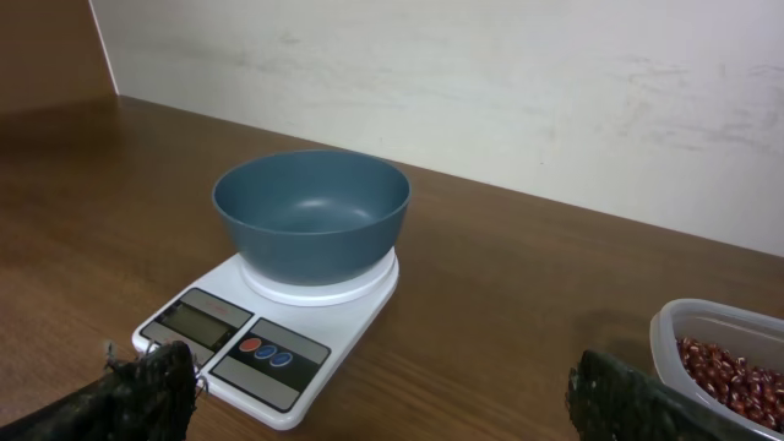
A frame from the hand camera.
Along the camera's viewing axis, the scale is 30.4 cm out.
Edge to edge, the bowl at column 311, row 203 spans 13.3 cm.
In camera coordinates, the bowl at column 311, row 203 has a depth of 42.4 cm.
The 3D distance between the scale at column 271, row 332 and the bowl at column 311, row 203 comes to 15.8 cm.
